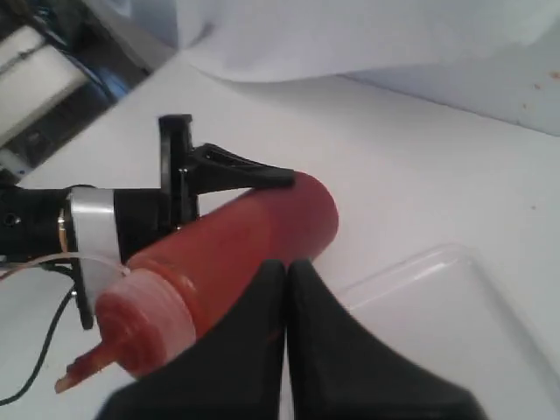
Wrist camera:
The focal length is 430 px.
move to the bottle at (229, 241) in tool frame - Left 3 cm, then down 3 cm, then forward 11 cm.
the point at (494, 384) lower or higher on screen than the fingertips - Lower.
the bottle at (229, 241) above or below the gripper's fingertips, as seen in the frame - Above.
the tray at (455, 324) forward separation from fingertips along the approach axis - 19 cm.
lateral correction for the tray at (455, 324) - Right.
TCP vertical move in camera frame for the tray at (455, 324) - Down.
